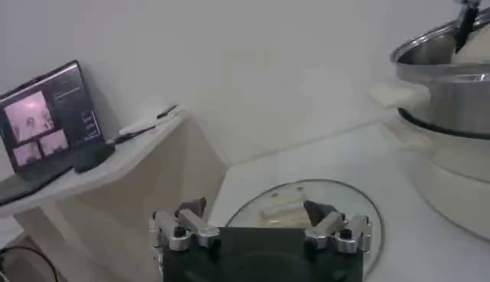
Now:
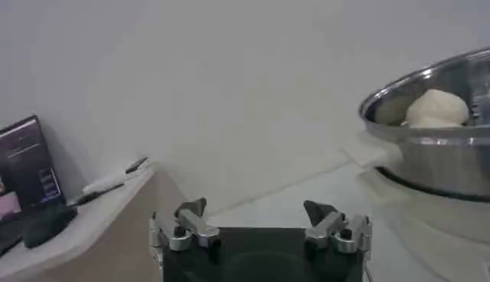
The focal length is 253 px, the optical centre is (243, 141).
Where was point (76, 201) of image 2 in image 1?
[114, 140]
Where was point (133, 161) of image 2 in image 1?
[163, 108]
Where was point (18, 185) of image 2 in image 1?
[65, 124]
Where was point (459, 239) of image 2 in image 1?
[479, 184]
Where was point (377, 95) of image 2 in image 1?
[414, 42]
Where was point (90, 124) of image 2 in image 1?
[125, 70]
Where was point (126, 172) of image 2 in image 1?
[157, 117]
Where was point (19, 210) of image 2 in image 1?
[66, 146]
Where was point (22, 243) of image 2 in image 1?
[72, 170]
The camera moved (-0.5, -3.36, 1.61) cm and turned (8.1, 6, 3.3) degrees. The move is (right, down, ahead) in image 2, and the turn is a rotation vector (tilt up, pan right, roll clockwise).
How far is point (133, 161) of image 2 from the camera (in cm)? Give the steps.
In image 1: (163, 108)
Lens distortion: small
Corrected for the turn = (163, 108) rotated by (-8.1, -6, -3.3) degrees = (133, 149)
Shift in y = 149 − 161 = -12 px
Pixels from centre = 149 − 141 = 8 px
Depth = (focal length × move down − pixels from centre × move ahead) ÷ shift = (253 × (-3.36) − 8 × 1.61) ÷ (-12) = (-850.08 − 12.88) ÷ (-12) = -862.96 ÷ (-12) = 71.9 cm
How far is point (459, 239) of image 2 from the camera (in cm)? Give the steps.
In image 1: (479, 184)
Lens distortion: small
Corrected for the turn = (479, 184) rotated by (-8.1, -6, -3.3) degrees = (442, 204)
Shift in y = 204 − 239 = -35 px
Pixels from centre = 204 − 141 = 63 px
Depth = (focal length × move down − pixels from centre × move ahead) ÷ shift = (253 × (-3.36) − 63 × 1.61) ÷ (-35) = (-850.08 − 101.43) ÷ (-35) = -951.51 ÷ (-35) = 27.2 cm
